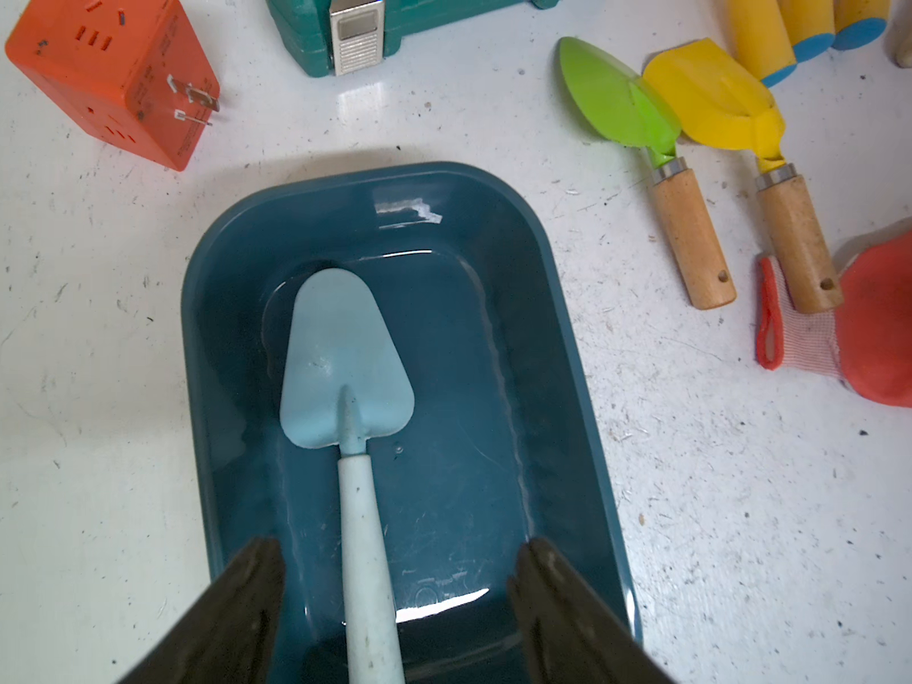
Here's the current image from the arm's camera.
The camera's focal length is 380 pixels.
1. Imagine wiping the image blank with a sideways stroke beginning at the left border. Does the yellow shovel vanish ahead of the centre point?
no
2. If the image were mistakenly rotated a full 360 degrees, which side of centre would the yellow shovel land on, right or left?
right
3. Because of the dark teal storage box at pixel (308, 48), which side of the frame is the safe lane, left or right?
right
